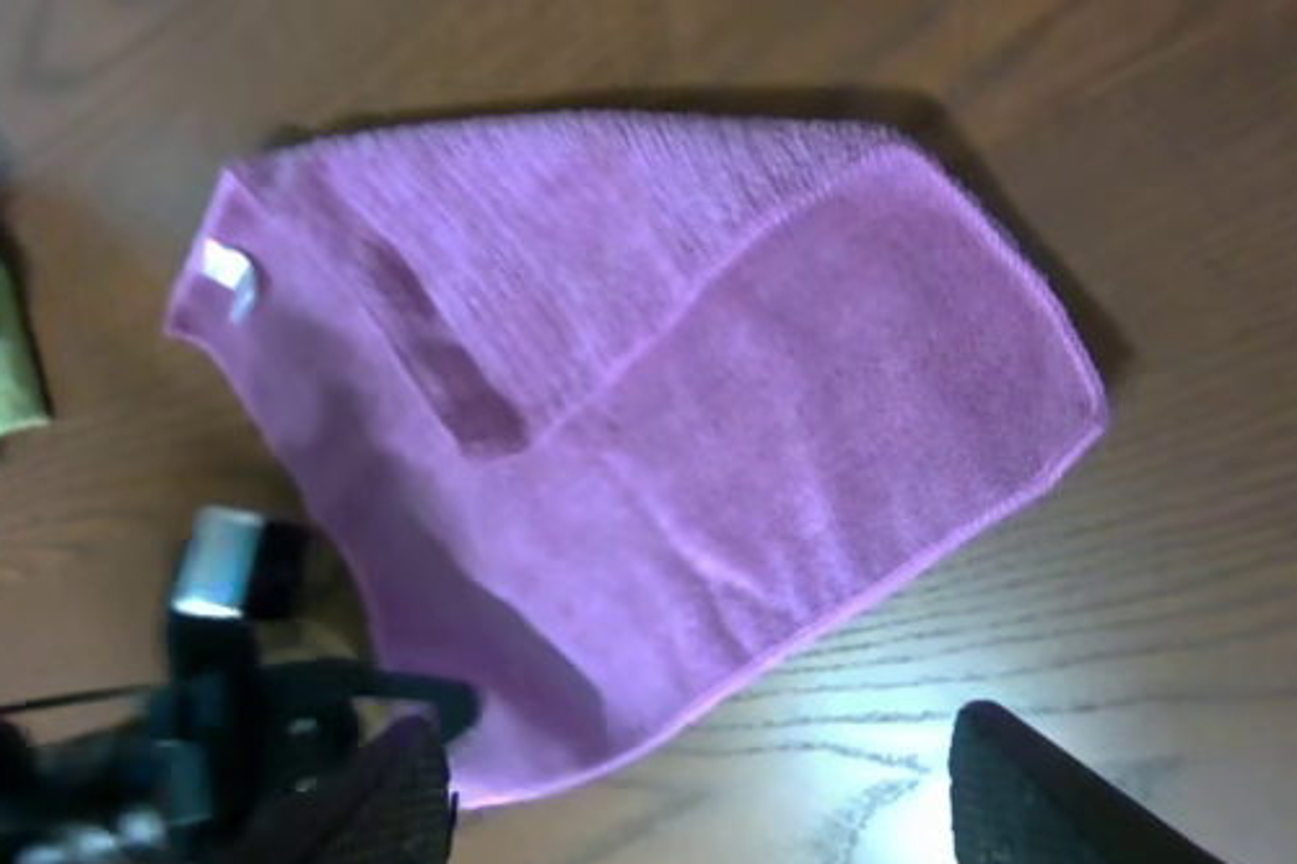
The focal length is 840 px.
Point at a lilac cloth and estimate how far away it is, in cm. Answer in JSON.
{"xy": [652, 361], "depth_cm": 28.9}
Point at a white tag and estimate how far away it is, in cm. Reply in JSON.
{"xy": [226, 263], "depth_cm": 37.7}
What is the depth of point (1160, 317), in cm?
21.6
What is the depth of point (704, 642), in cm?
29.9
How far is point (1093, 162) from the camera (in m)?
0.22
